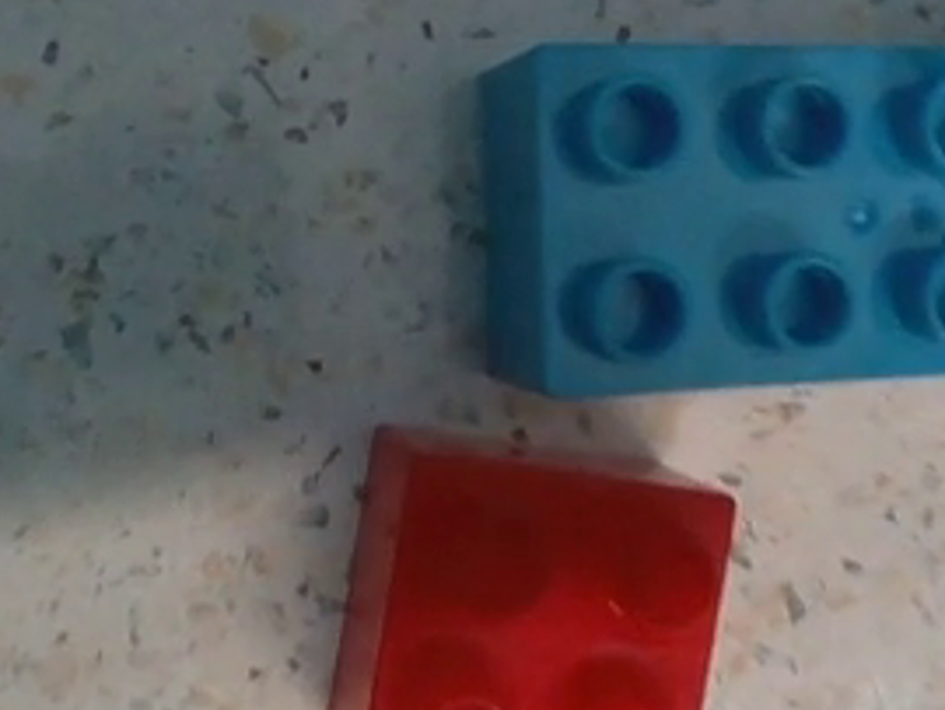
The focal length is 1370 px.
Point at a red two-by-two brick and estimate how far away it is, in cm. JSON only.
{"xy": [533, 613], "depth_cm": 12.1}
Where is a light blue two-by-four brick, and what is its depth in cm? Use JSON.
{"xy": [813, 218], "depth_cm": 12.6}
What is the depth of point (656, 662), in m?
0.12
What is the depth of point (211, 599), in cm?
13.4
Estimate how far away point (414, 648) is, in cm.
11.9
